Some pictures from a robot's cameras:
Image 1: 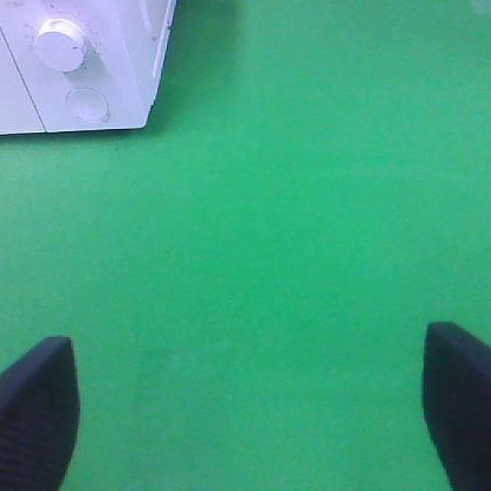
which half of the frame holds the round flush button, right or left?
Left.
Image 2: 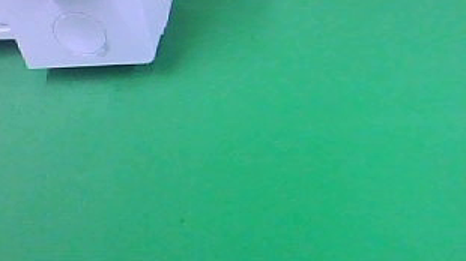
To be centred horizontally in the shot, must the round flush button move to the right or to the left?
Right.
